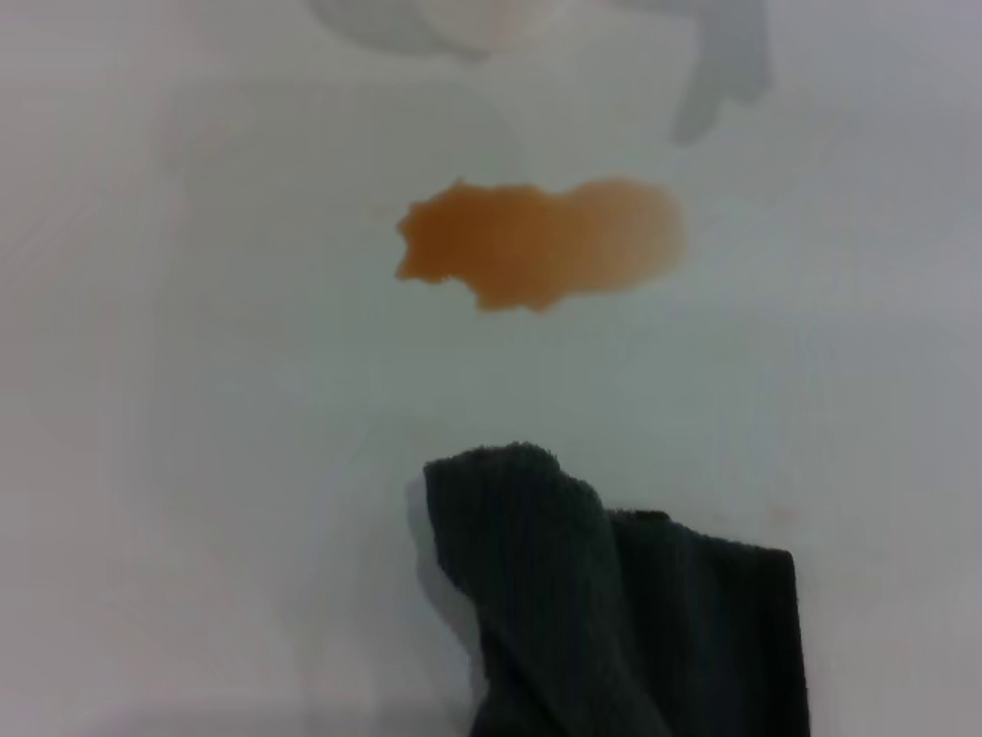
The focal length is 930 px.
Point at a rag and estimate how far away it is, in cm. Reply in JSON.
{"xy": [612, 616], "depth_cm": 19.6}
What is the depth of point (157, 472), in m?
0.231
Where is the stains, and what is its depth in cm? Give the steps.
Pixel: (537, 243)
Endpoints: (405, 248), (682, 242)
Size in the image = √((682 − 405)² + (248 − 242)²) = 277 px
True size ≈ 7.9 cm
Distance = focal length × true size ÷ size in the image = 930 × 7.9 ÷ 277 = 26.5 cm
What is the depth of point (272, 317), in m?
0.251
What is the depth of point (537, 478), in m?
0.202
